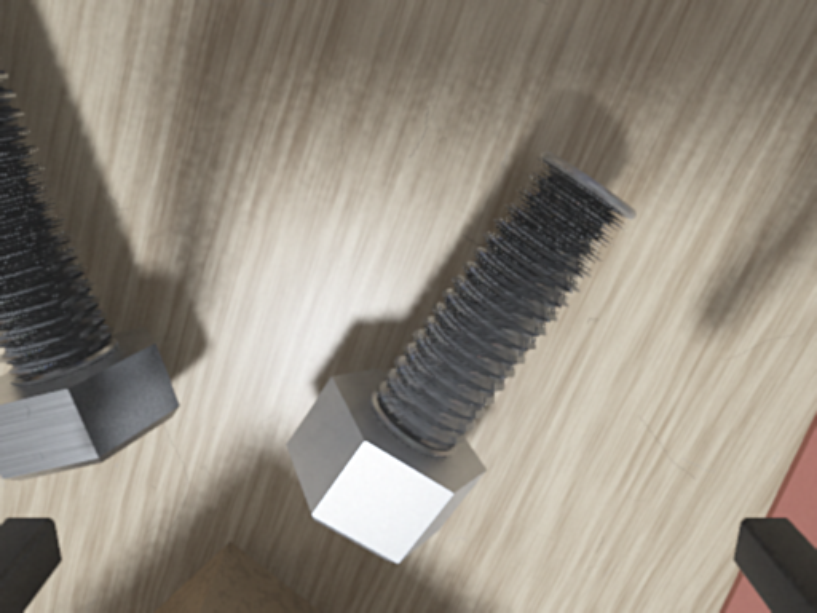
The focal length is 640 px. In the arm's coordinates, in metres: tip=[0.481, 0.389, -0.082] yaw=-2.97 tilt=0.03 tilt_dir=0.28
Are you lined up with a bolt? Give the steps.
Bolt: at (434, 395)
Spot straight below the gripper: (403, 474)
Offset right in the picture ~ 0.005 m
Offset up in the picture ~ 0.011 m
Picture right, in the arm's axes = (cos(yaw), sin(yaw)) = (cos(-2.97), sin(-2.97)) = (-0.985, -0.171)
Picture up, in the arm's axes = (-sin(yaw), cos(yaw)) = (0.171, -0.985)
Move = offset right * picture right + offset up * picture up = 0.005 * (-0.985, -0.171) + 0.011 * (0.171, -0.985) = (-0.003, -0.012) m
Goal = tip + move = (0.481, 0.389) + (-0.003, -0.012) = (0.478, 0.377) m
Distance to move = sqrt((-0.003)**2 + (-0.012)**2) = 0.012 m
Lined up (within 0.02 m)? 0.012 < 0.02, so yes
